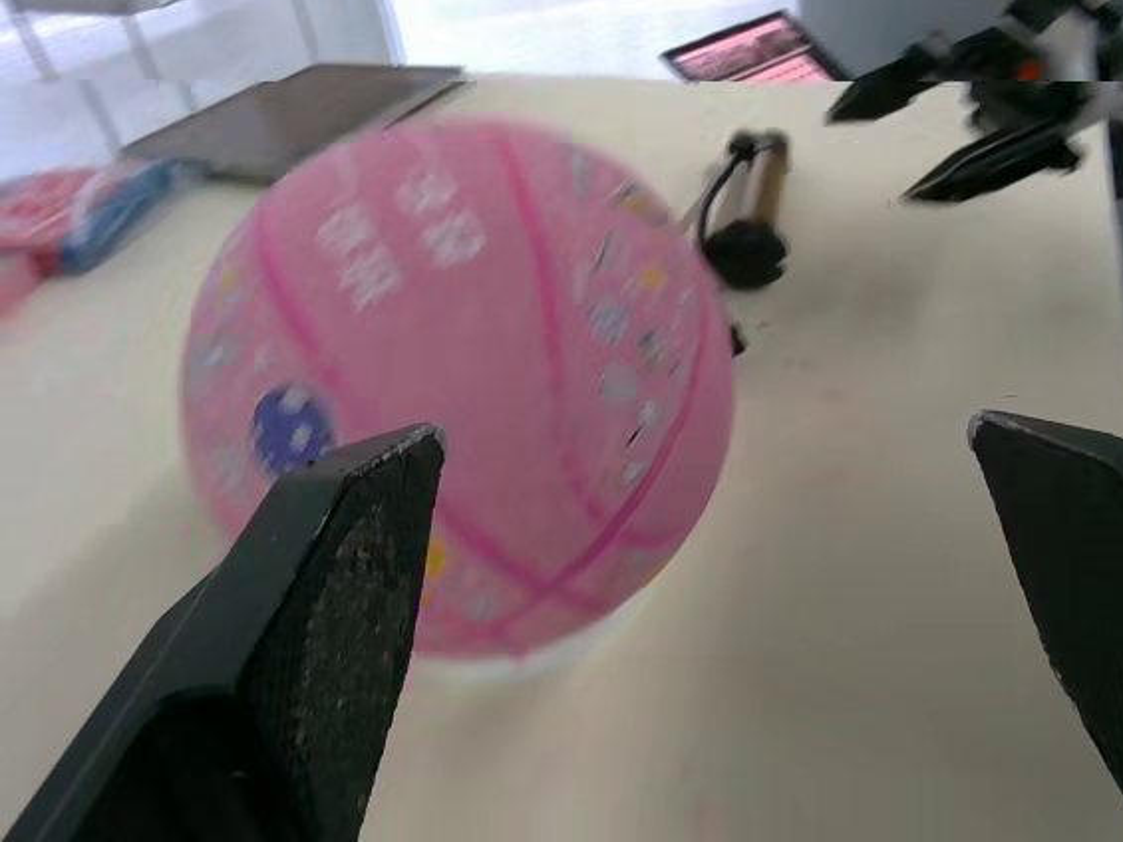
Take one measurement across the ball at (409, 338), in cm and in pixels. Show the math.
True size ≈ 14.9 cm
Edges: (237, 230), (696, 518)
Apparent size = √((696 - 237)² + (518 - 230)²) = 542 px
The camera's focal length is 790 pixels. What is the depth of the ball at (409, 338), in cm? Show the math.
Distance = focal length × true size / apparent size = 790 × 14.9 / 542 = 21.7 cm
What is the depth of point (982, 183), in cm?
39.4
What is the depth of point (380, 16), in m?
1.16
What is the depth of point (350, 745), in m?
0.07
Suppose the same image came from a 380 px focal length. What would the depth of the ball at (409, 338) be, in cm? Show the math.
Distance = focal length × true size / apparent size = 380 × 14.9 / 542 = 10.4 cm
